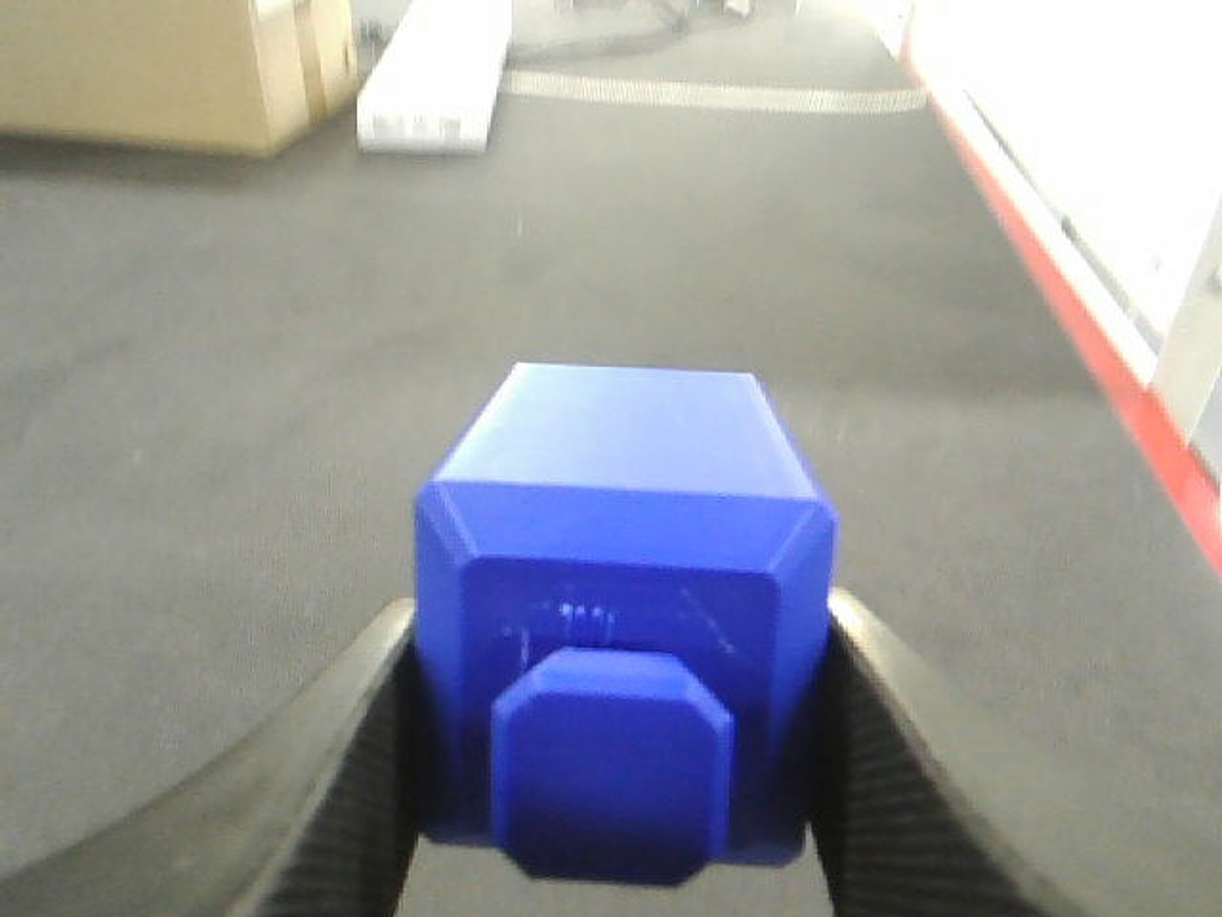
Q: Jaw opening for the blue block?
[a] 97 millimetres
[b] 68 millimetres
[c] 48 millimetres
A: [c] 48 millimetres
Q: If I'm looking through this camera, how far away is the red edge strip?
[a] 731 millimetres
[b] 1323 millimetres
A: [a] 731 millimetres
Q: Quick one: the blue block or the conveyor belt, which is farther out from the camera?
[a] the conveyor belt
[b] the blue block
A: [a] the conveyor belt
